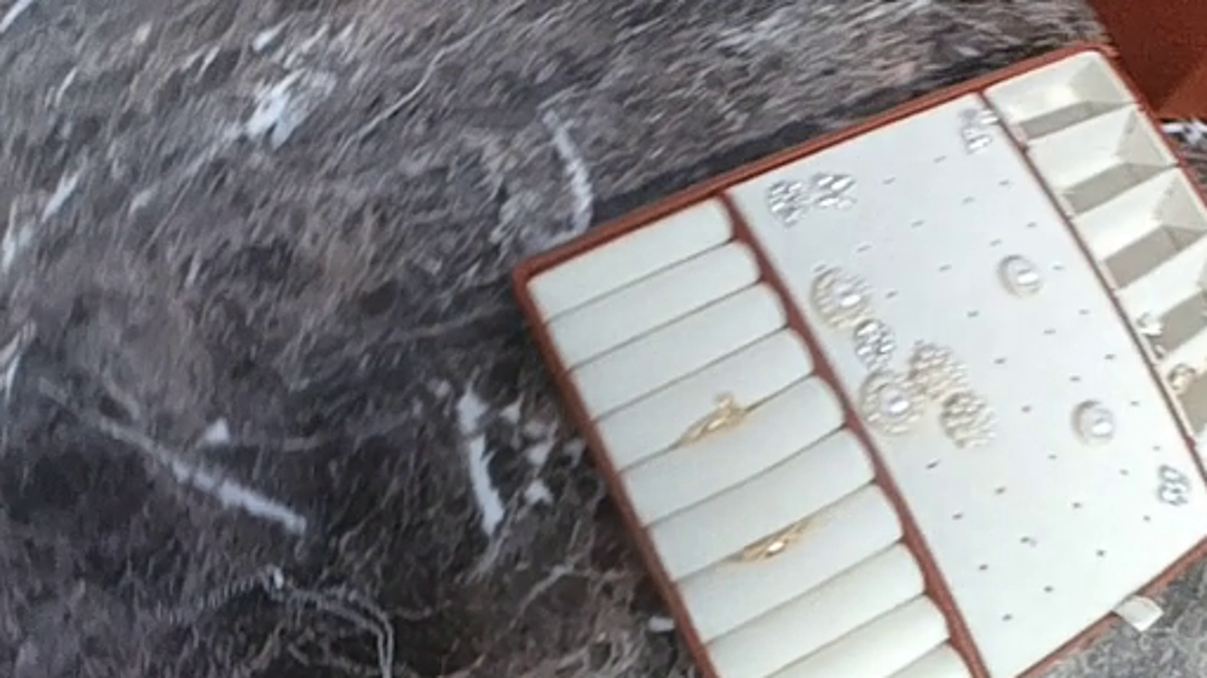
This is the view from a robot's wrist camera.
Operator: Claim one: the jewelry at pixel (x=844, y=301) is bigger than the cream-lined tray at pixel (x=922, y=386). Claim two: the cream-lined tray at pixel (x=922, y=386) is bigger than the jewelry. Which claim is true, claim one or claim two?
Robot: claim two
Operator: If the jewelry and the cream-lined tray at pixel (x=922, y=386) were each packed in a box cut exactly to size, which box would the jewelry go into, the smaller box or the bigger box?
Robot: the smaller box
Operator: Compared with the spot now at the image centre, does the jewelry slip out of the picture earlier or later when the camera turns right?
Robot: later
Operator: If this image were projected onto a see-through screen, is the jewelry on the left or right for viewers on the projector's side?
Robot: right
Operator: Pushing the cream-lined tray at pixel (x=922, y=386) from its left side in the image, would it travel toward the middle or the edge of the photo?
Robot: the edge
